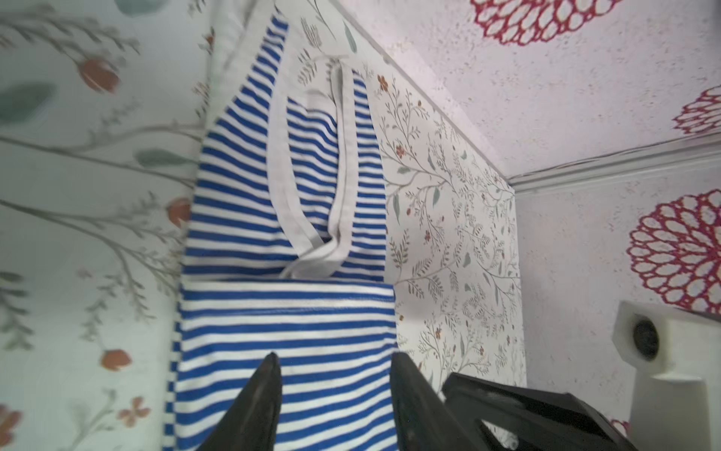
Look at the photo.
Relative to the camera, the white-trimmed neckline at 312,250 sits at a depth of 19.9 centimetres.
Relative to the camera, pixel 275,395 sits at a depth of 8.2 centimetres.
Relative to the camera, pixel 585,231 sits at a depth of 55.5 centimetres.
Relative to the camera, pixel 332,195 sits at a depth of 21.9 centimetres.
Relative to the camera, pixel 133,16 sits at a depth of 14.2 centimetres.
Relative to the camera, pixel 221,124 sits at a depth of 16.6 centimetres.
